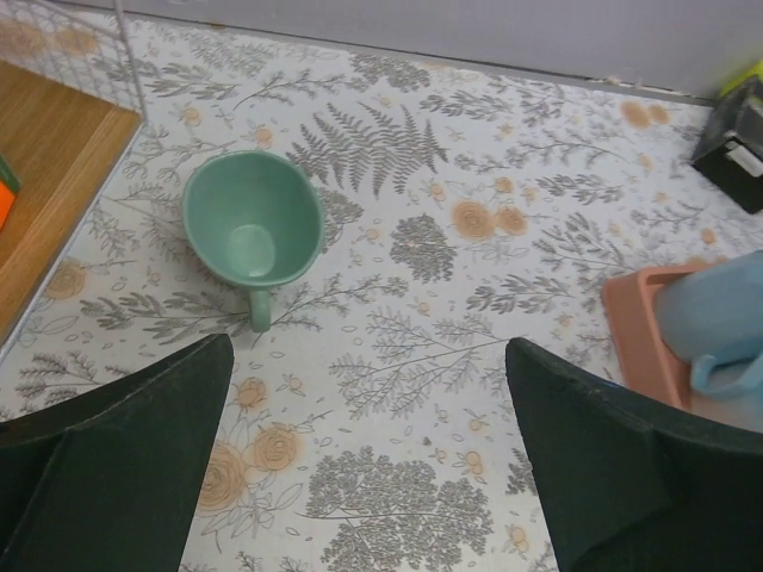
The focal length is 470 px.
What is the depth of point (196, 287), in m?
0.324
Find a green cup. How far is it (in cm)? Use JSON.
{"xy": [253, 211], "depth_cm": 33.9}
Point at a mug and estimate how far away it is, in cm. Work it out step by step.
Pixel: (708, 312)
Opposite edges: (709, 268), (709, 396)
Span in the image = 396 - 268 = 128 px
True span ≈ 10.3 cm
Distance = focal length × true span / span in the image = 470 × 10.3 / 128 = 37.8 cm
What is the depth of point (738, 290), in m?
0.352
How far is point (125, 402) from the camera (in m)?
0.090
